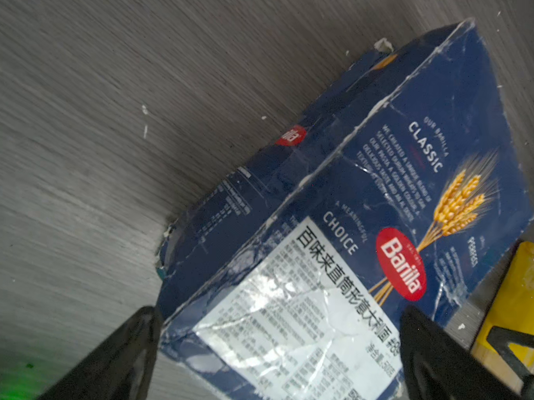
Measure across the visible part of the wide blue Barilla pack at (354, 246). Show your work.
Actual size: about 19.1 cm
Endpoints: (204, 380), (503, 115)
Apparent size = sqrt((503 - 204)^2 + (380 - 115)^2) = 400 px
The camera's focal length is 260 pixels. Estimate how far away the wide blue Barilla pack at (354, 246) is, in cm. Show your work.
Depth = focal length * actual size / apparent size = 260 * 19.1 / 400 = 12.4 cm
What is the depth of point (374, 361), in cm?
12.9
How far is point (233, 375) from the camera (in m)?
0.11
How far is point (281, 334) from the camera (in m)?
0.11
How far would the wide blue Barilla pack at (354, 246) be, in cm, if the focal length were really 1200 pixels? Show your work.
Depth = focal length * actual size / apparent size = 1200 * 19.1 / 400 = 57.3 cm
